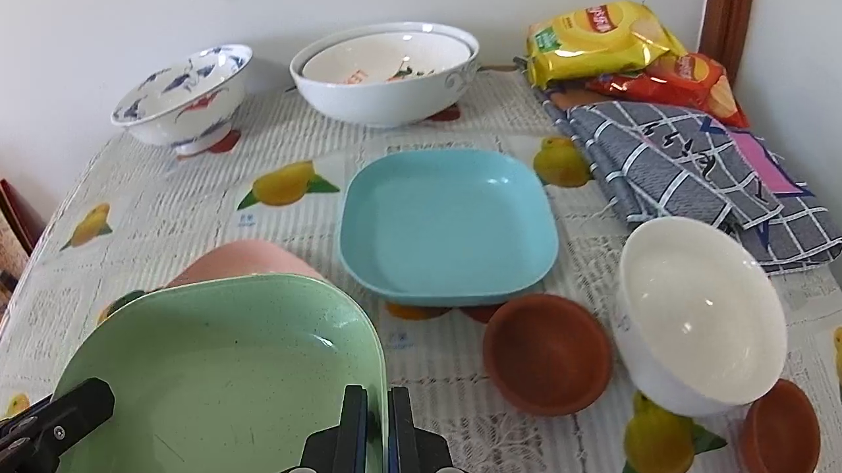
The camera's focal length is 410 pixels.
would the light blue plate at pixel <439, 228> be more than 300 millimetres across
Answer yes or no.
no

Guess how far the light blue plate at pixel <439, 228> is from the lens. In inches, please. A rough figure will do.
11 inches

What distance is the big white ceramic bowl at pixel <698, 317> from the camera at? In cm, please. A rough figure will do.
20 centimetres

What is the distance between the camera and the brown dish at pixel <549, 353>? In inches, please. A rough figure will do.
8 inches

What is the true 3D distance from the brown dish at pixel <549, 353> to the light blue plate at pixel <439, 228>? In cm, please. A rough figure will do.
12 centimetres

